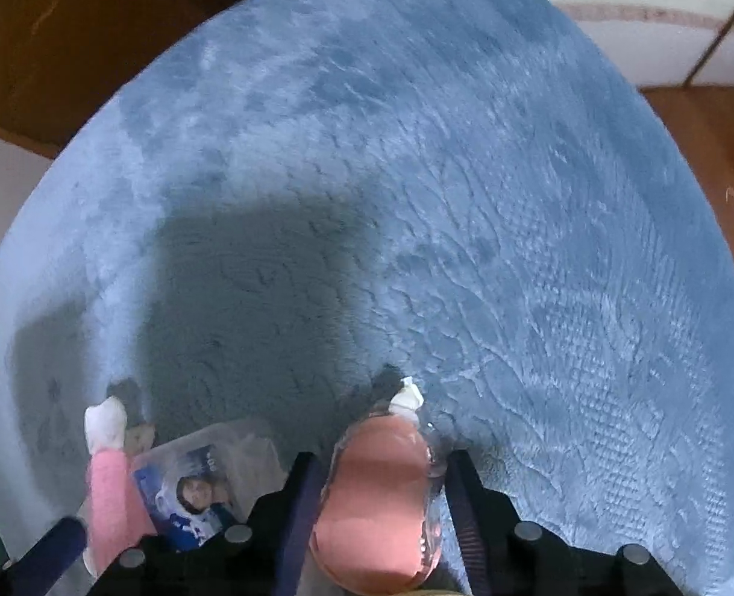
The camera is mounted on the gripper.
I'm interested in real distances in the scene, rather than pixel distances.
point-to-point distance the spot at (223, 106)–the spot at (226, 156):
3.4 cm
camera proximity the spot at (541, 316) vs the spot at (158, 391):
The spot at (541, 316)
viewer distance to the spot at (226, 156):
15.3 cm
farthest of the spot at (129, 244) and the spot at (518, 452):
The spot at (129, 244)
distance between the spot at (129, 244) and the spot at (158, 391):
7.6 cm
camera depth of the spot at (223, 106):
16.0 cm
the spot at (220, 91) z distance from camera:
16.3 cm
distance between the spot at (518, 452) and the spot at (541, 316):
4.7 cm
